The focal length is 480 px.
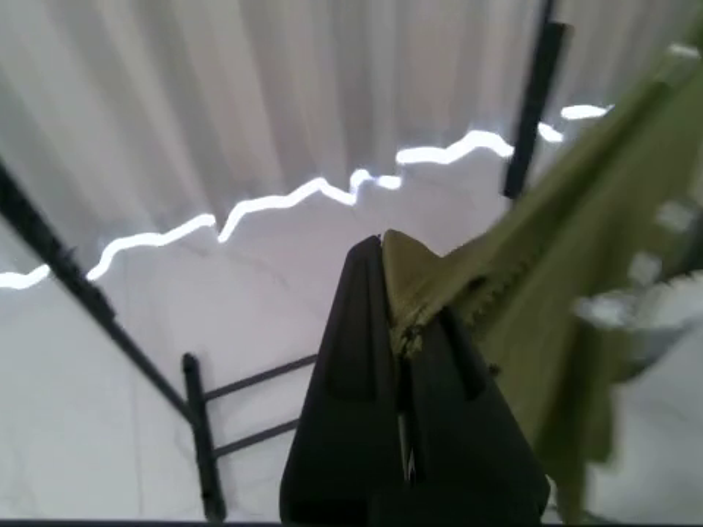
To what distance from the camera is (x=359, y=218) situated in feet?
4.850

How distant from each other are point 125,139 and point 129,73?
0.598ft

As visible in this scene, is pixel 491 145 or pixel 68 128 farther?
pixel 491 145

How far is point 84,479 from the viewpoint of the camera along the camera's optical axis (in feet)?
3.353

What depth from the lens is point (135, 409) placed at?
44.15 inches

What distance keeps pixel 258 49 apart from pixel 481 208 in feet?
2.587

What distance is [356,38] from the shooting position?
122.9 centimetres

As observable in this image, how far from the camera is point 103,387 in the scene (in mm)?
1166

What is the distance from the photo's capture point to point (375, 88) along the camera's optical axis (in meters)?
1.342

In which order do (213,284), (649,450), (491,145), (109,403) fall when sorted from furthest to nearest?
(491,145) > (213,284) > (109,403) > (649,450)

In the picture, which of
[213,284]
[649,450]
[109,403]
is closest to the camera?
[649,450]

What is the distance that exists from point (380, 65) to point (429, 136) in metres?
0.364

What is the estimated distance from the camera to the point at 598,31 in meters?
1.494

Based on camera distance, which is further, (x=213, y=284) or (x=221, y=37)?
(x=213, y=284)

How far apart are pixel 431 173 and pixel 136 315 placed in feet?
3.343

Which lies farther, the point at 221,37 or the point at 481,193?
the point at 481,193

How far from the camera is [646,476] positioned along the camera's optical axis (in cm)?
95.0

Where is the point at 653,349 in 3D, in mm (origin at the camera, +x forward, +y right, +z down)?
(905, 580, 164)

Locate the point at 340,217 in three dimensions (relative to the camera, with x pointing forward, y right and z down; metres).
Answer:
(1.490, -0.032, -0.145)

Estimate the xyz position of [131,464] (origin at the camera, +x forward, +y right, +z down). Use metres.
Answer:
(1.035, -0.491, 0.451)

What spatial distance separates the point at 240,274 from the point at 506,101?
101.5cm

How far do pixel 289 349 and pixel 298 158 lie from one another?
0.605m

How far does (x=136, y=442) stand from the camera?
1068 mm
